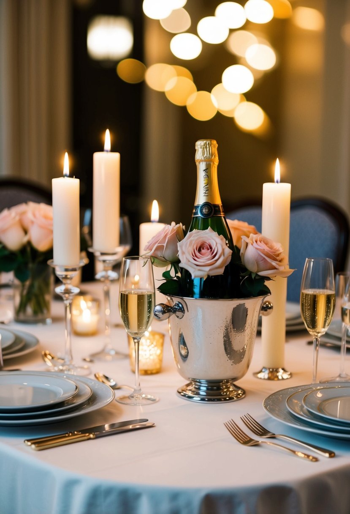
1. depth check: the silver knife seen at 87,434 beyond the white pillar candle seen at 278,284?
No.
2. depth check: the spot at 0,231 beyond the rose bouquet seen at 217,256?
Yes.
3. depth check: the spot at 12,233 beyond the champagne flute seen at 136,313?
Yes.
4. depth check: the champagne bottle beyond the spot at 84,313?
No.
5. Under 2.1 meters from the camera, the spot at 233,403?
Yes.
6. how far the rose bouquet seen at 217,256 from the champagne flute seen at 136,313
I'd say 0.15 meters.
